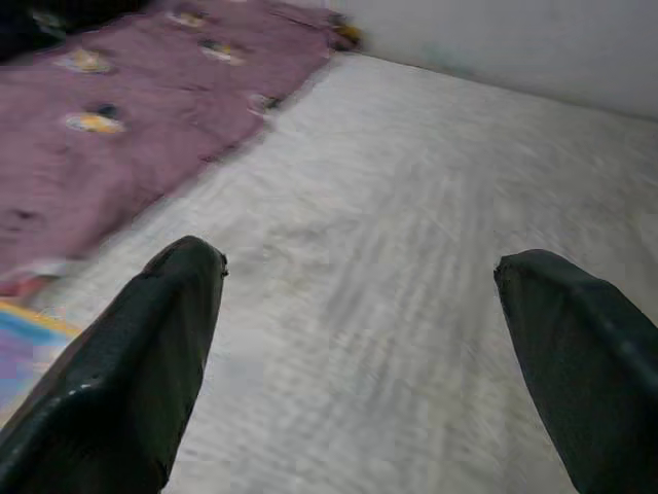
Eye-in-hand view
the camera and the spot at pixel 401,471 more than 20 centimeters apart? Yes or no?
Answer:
yes
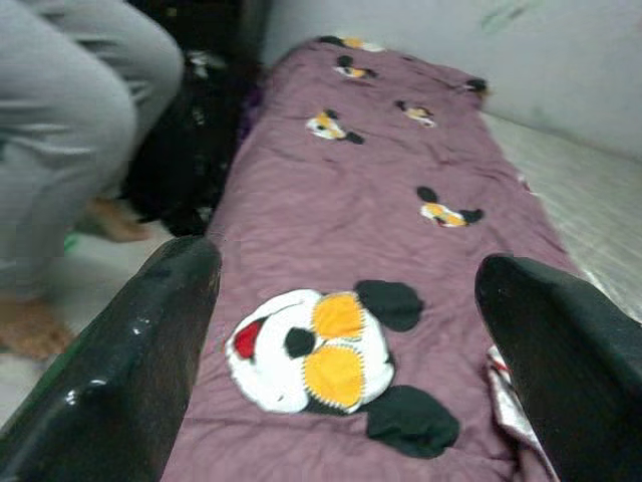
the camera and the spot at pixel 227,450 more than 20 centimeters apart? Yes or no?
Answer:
yes
